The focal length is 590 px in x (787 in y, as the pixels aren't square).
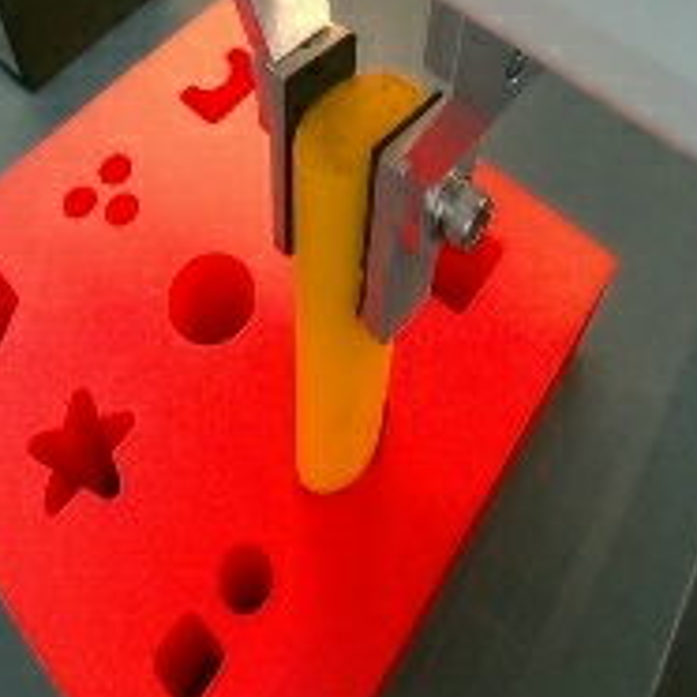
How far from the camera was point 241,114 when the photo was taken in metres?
0.283

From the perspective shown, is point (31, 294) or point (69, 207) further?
point (69, 207)

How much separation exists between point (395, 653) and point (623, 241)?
0.748 feet

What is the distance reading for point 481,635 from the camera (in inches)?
9.09

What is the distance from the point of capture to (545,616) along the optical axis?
23.5 centimetres

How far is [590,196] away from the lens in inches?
13.35

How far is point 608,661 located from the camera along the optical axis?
22.9cm

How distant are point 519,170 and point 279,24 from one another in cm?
24.6

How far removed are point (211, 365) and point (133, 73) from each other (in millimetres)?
144

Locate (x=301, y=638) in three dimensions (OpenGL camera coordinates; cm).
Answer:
(-1.5, -6.8, -17.9)

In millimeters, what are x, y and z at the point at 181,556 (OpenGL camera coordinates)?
(-55, -51, -188)

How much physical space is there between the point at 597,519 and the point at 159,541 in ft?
0.595

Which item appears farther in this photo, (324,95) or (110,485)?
(110,485)

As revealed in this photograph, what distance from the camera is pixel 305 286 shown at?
0.486ft

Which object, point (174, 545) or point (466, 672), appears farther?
point (466, 672)

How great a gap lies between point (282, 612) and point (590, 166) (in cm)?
27.1

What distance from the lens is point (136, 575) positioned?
0.184 metres

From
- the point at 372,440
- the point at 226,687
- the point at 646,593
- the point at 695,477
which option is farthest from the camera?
the point at 695,477

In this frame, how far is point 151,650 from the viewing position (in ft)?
0.573

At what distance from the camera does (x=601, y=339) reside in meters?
0.296

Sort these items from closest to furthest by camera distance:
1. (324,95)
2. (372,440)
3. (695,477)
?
1. (324,95)
2. (372,440)
3. (695,477)

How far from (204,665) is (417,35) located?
0.325 m

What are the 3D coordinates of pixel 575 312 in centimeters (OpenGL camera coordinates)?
(9.0, 1.0, -23.9)
